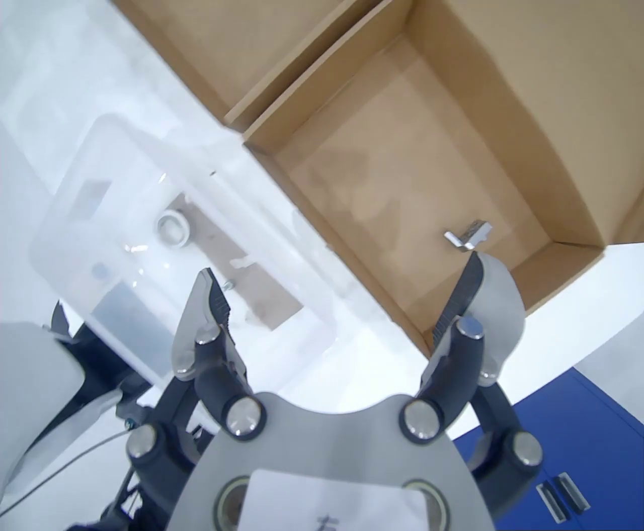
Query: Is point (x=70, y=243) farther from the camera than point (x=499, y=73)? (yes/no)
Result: Yes
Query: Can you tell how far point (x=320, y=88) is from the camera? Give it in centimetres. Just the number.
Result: 23.5
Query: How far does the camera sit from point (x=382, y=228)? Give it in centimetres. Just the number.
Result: 29.6
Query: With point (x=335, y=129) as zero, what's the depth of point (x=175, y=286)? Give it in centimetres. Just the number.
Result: 5.4
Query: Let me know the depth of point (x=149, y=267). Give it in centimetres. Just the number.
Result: 32.5
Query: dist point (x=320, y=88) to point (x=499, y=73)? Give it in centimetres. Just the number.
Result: 16.2
